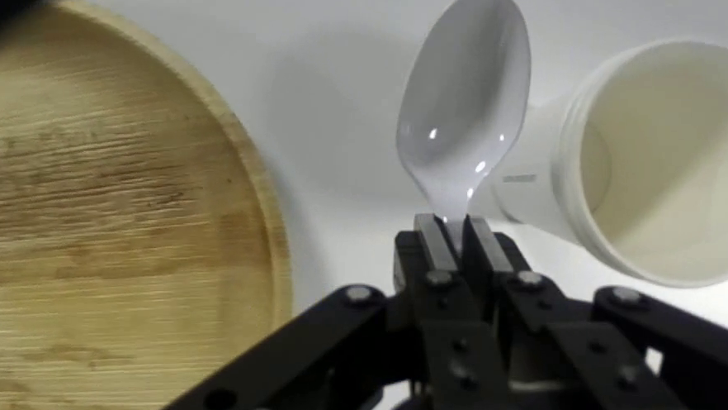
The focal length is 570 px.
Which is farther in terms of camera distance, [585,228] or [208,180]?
[208,180]

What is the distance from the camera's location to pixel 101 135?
242 millimetres

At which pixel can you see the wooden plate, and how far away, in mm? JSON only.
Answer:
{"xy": [68, 260], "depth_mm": 242}

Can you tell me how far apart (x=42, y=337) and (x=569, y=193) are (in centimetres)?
22.2

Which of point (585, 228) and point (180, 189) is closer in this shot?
point (585, 228)

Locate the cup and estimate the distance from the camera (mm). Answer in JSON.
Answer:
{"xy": [687, 159], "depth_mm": 239}

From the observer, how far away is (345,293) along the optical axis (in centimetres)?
12.2

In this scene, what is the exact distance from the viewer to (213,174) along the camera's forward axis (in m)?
0.245

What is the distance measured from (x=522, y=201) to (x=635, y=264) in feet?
0.221

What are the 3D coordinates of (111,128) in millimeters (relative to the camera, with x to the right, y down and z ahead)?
(-111, -34, 242)

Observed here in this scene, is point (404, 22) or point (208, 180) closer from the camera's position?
point (208, 180)

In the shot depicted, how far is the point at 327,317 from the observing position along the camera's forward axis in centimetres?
11.3

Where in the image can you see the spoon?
(466,85)

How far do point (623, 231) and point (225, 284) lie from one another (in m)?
0.172

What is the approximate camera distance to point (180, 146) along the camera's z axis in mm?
245

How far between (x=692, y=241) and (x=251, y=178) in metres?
0.166

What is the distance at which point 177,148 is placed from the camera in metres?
0.245

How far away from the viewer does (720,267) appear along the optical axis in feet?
0.610

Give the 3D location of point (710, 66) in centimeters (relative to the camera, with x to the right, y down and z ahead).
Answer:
(11.4, -4.6, 18.9)

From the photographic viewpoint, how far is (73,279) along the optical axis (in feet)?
0.795
